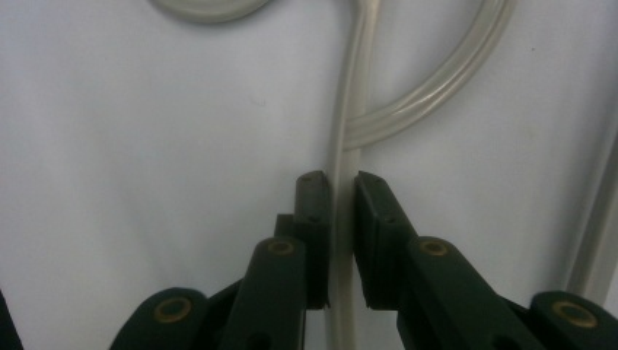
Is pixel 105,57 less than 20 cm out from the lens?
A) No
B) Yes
B)
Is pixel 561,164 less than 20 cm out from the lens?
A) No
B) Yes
B)
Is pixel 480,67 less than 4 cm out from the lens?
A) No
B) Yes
A)
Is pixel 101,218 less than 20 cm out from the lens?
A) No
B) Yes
B)
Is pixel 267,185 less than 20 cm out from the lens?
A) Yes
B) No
A)
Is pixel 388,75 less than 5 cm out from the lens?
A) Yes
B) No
B)
